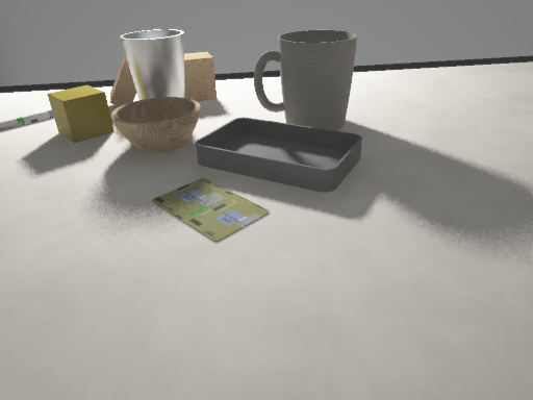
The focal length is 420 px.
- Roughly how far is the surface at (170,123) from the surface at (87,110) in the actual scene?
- roughly 12.2 centimeters
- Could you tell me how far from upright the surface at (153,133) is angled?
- roughly 20 degrees
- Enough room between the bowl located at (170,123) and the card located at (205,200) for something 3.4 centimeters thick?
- yes
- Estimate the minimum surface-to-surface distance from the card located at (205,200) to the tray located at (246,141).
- roughly 2.1 centimeters
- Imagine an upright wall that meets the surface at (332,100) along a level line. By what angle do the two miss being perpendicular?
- roughly 84 degrees
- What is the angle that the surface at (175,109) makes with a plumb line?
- roughly 22 degrees
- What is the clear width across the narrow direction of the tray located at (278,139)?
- roughly 8.1 centimeters
